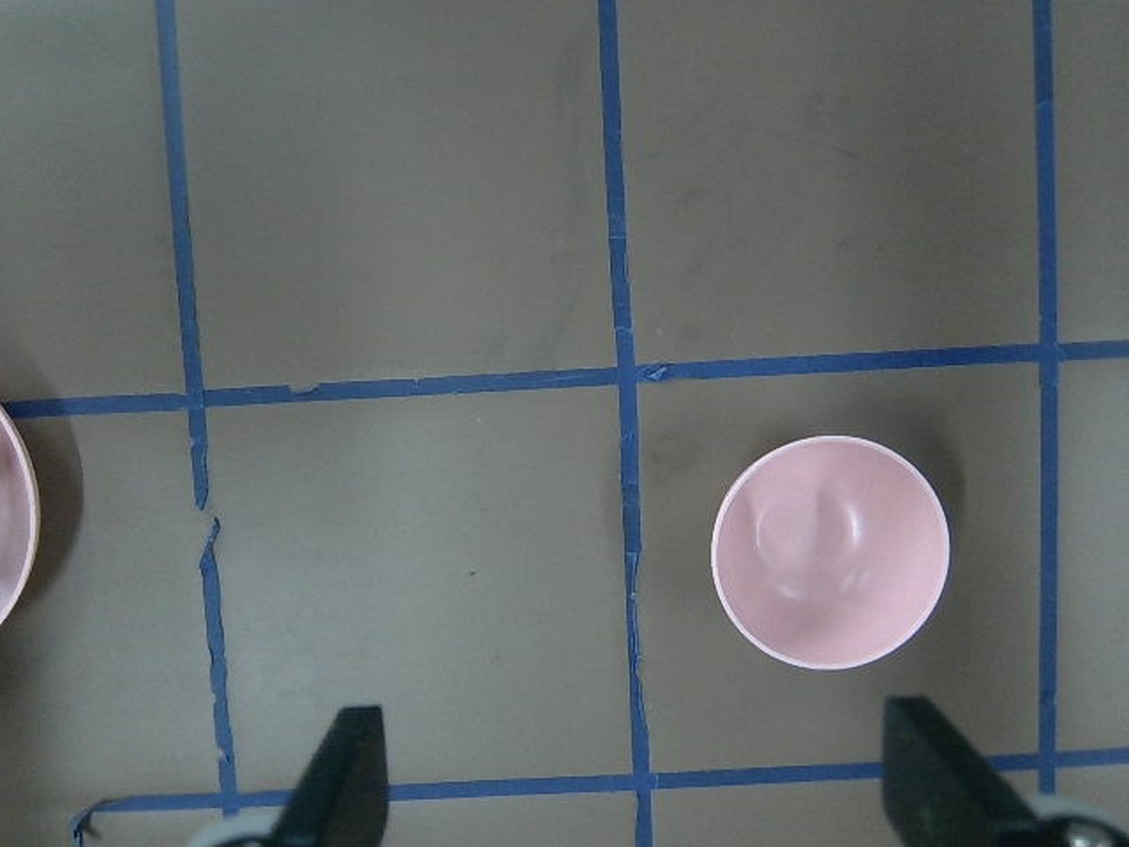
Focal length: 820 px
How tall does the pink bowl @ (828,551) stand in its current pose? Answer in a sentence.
Its top is 2.0 inches up.
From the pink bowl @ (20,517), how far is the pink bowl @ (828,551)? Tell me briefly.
About 17.6 inches apart.
